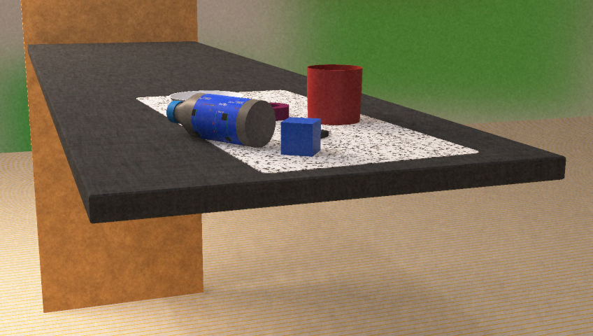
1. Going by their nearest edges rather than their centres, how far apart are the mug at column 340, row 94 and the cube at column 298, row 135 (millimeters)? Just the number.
172
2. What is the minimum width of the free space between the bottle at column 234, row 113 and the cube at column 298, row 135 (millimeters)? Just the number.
30
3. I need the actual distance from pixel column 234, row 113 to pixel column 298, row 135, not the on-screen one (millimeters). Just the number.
88
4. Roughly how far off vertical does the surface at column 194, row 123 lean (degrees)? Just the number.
10
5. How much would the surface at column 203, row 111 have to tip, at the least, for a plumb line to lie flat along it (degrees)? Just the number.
24
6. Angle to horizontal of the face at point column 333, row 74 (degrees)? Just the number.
90
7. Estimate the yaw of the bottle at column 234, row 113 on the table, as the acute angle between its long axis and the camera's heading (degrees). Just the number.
52
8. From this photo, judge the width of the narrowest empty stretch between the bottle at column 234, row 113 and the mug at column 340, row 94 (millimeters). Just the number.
150
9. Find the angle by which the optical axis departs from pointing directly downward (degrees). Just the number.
77
